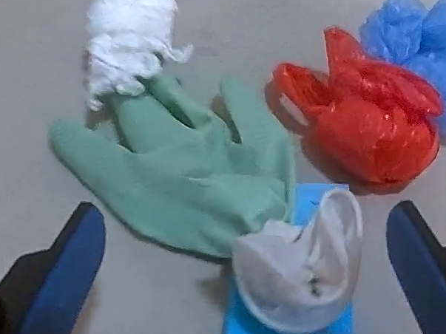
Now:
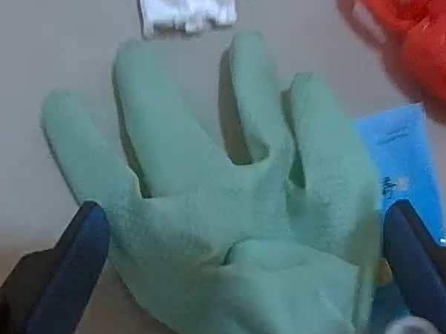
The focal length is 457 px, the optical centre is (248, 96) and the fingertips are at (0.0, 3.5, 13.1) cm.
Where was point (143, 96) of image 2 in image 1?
[98, 164]
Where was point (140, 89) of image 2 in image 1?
[95, 159]
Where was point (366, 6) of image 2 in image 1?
[288, 96]
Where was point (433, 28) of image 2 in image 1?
[339, 110]
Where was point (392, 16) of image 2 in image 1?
[309, 103]
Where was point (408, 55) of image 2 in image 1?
[320, 137]
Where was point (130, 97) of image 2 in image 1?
[87, 165]
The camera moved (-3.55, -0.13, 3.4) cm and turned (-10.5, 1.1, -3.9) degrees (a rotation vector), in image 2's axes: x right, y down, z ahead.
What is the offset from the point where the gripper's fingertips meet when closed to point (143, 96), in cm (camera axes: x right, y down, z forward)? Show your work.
In image 1: (98, 164)
Lens distortion: too large to triangulate
Depth by eye ≈ 14.8 cm
Right of the camera = (x - centre x) × depth / focal length = (143 - 248) × 14.8 / 457 = -3.4 cm
Down from the camera = (y - centre y) × depth / focal length = (96 - 96) × 14.8 / 457 = 0.0 cm
Offset = (right, down, depth) - fingertips = (-3.4, 0.0, 14.8) - (0.0, 3.5, 13.1) = (-3.4, -3.5, 1.7) cm
Would the fingertips close on that exact spot? no
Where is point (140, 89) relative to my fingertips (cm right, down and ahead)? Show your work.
In image 1: (95, 159)
Lens distortion: too large to triangulate
Depth by eye ≈ 15.0 cm
Right of the camera = (x - centre x) × depth / focal length = (140 - 248) × 15.0 / 457 = -3.5 cm
Down from the camera = (y - centre y) × depth / focal length = (89 - 96) × 15.0 / 457 = -0.2 cm
Offset = (right, down, depth) - fingertips = (-3.5, -0.2, 15.0) - (0.0, 3.5, 13.1) = (-3.5, -3.7, 1.9) cm
Would the fingertips close on that exact spot? no
